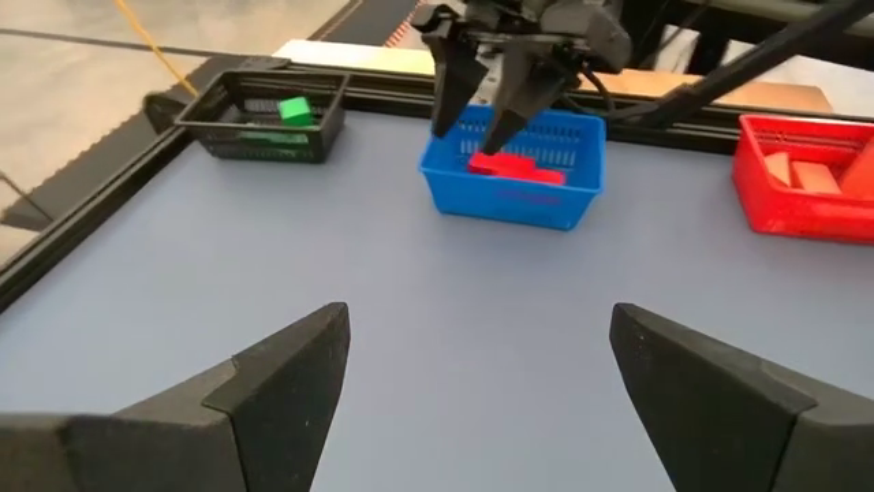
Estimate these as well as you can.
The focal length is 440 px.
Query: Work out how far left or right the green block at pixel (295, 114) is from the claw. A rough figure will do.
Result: left: 7 inches
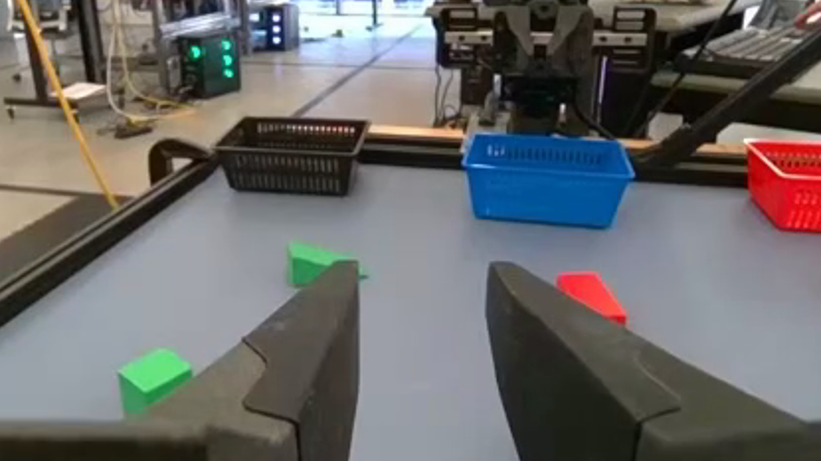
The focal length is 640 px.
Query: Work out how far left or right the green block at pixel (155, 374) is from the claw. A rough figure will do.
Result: left: 5 inches
